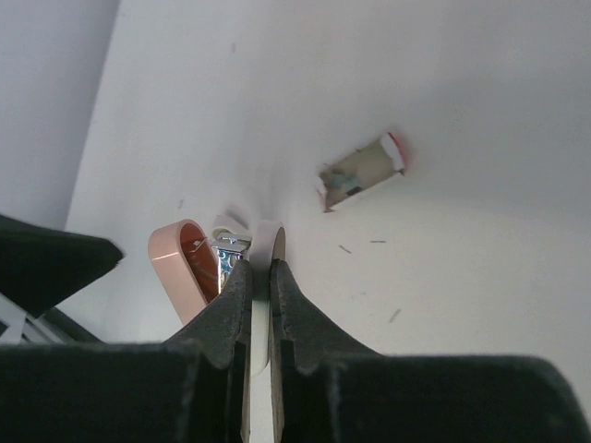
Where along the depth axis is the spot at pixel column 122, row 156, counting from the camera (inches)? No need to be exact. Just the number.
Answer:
24
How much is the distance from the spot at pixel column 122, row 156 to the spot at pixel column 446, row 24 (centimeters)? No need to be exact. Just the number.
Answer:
48
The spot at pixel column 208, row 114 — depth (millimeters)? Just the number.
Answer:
486
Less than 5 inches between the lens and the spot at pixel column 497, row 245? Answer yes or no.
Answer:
No
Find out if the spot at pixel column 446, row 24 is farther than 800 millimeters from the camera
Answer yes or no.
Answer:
No
